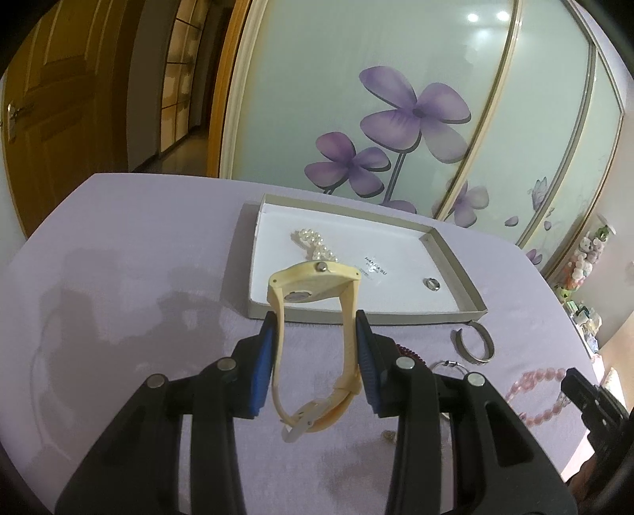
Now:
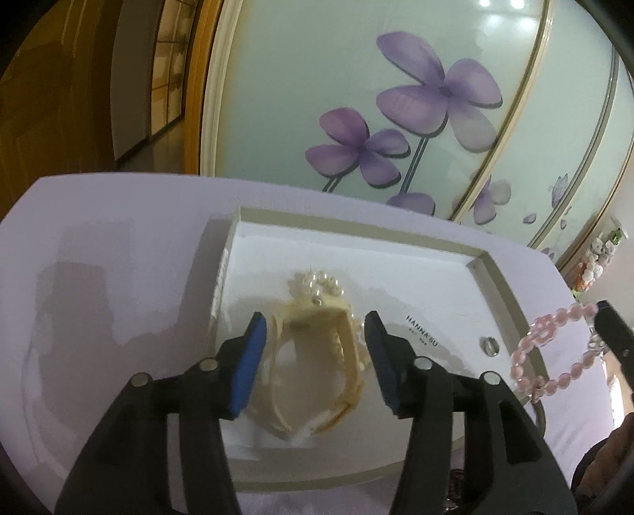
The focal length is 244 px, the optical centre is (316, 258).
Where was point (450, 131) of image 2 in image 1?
[424, 146]
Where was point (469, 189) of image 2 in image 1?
[446, 195]
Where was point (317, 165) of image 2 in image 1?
[314, 179]
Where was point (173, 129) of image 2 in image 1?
[180, 147]
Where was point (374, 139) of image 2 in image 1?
[359, 156]
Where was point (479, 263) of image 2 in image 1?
[430, 237]
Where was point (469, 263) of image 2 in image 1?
[421, 237]
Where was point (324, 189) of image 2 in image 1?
hidden
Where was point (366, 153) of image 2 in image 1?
[354, 168]
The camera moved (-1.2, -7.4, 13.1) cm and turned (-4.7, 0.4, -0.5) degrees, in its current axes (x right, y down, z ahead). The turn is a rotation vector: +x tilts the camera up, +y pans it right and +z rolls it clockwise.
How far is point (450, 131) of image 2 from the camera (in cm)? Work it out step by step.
Same point in image 1: (424, 146)
Lens distortion: too large to triangulate
Estimated depth ≈ 53.6 cm
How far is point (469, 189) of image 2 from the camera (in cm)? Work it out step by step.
Same point in image 1: (446, 195)
Lens distortion: too large to triangulate
Estimated depth ≈ 68.3 cm
